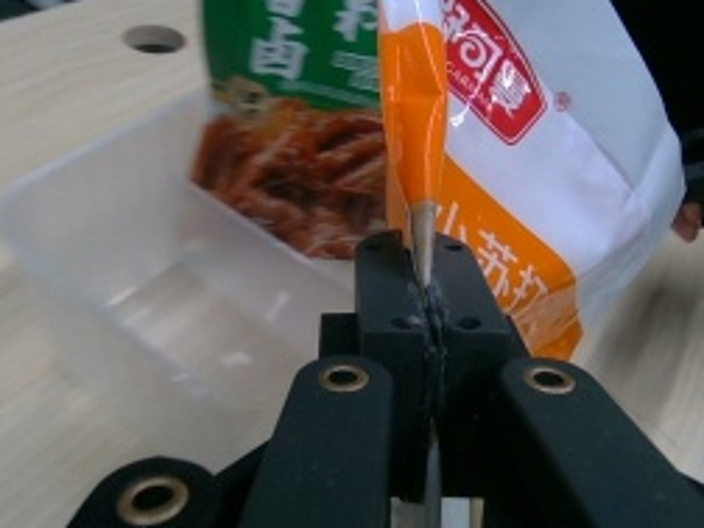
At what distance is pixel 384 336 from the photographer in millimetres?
80

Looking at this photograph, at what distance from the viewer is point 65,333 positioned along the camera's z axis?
0.239m

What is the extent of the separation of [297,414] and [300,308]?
8.98 inches

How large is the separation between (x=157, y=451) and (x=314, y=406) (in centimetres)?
21.5

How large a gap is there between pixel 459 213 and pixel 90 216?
0.189m

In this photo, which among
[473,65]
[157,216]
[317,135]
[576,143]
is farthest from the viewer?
[157,216]

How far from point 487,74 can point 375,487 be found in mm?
101

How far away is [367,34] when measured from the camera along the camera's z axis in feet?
0.806

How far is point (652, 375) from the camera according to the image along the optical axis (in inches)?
13.67

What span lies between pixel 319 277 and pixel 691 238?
0.707 ft

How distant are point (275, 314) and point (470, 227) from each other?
0.192 metres

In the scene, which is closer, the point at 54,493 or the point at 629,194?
the point at 629,194

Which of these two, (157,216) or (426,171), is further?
(157,216)

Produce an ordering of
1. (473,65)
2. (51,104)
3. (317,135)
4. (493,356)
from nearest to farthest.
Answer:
1. (493,356)
2. (473,65)
3. (317,135)
4. (51,104)

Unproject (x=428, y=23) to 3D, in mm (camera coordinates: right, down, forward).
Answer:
(12, -39, 96)

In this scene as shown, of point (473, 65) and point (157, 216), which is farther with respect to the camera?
point (157, 216)

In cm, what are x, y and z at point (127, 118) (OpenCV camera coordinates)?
(-15.3, -9.9, 40.7)

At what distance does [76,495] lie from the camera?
24.1cm

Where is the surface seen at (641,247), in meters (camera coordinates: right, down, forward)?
(0.084, -0.005, 0.174)

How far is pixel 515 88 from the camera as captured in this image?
0.136 meters

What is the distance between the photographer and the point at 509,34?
0.134 metres

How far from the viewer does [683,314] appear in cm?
38.8

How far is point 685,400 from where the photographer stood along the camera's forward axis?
1.114ft
